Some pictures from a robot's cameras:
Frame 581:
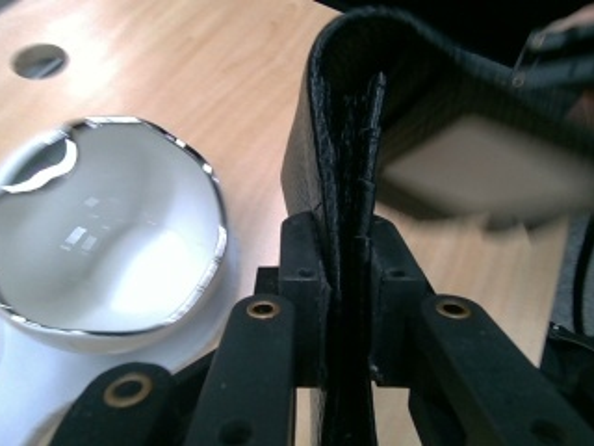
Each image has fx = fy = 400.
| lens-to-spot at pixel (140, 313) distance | 27.5 centimeters |
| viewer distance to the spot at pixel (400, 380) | 8.1 centimeters |
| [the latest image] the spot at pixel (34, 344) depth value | 25.7 centimeters |
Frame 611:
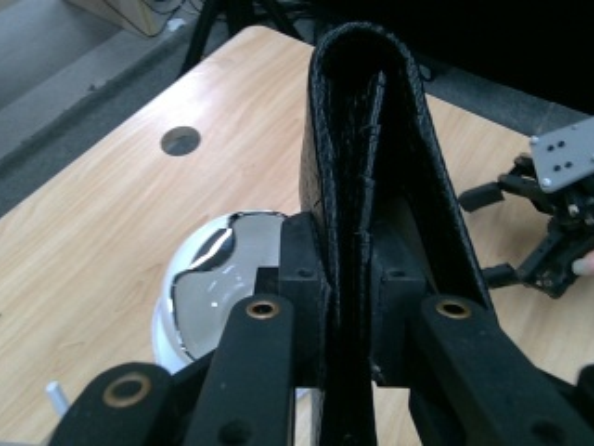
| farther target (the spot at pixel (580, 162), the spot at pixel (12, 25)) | the spot at pixel (12, 25) |
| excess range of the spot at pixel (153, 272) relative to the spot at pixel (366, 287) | 31.8 centimeters |
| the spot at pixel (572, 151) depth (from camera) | 29.6 centimeters |
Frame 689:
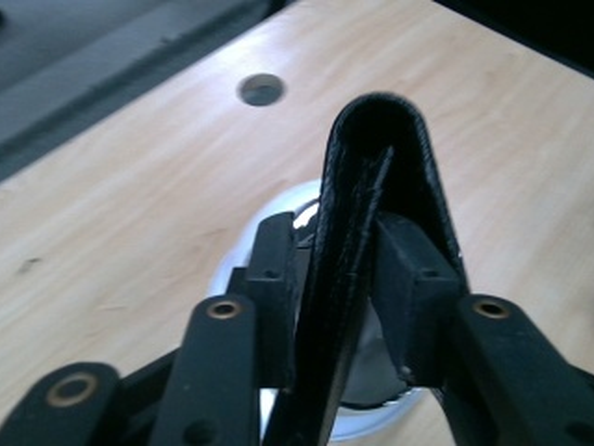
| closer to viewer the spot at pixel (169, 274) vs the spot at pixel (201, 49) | the spot at pixel (169, 274) |
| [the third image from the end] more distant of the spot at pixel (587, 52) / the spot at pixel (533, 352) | the spot at pixel (533, 352) |
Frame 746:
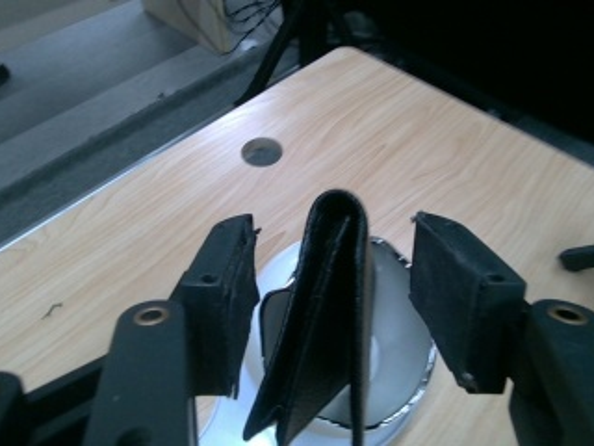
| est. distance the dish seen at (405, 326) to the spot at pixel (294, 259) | 11.1 centimeters |
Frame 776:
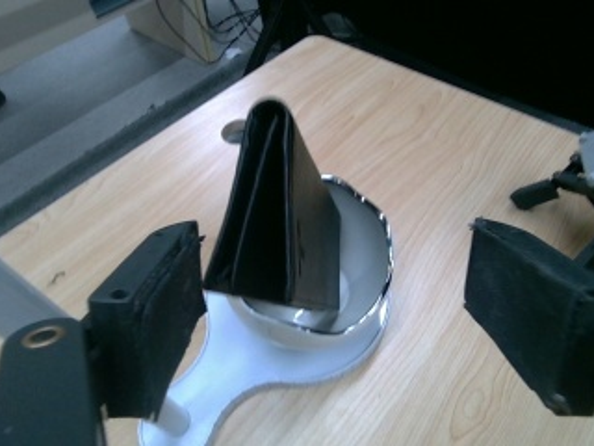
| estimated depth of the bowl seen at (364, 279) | 34.6 centimeters |
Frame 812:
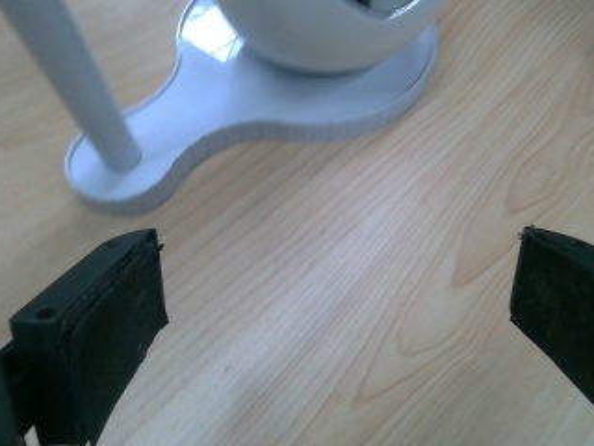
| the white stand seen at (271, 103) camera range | 23.3 centimeters |
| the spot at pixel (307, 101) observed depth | 23.4 centimeters |
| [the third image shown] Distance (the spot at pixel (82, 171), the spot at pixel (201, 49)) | 119.8 centimeters |
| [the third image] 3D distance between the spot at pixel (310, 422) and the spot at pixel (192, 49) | 151.0 centimeters |
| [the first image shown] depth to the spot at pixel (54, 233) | 25.2 centimeters |
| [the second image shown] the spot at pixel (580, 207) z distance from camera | 30.0 centimeters |
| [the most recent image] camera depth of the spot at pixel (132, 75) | 25.8 centimeters |
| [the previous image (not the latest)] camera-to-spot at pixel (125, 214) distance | 44.7 centimeters |
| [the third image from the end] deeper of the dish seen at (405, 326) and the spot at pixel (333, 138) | the spot at pixel (333, 138) |
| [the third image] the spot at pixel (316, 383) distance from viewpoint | 9.5 centimeters |
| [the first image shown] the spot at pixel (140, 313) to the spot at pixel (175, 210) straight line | 7.6 centimeters |
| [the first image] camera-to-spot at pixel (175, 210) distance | 29.5 centimeters |
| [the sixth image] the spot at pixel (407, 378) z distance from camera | 17.3 centimeters |
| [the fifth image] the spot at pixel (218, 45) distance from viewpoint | 171.1 centimeters |
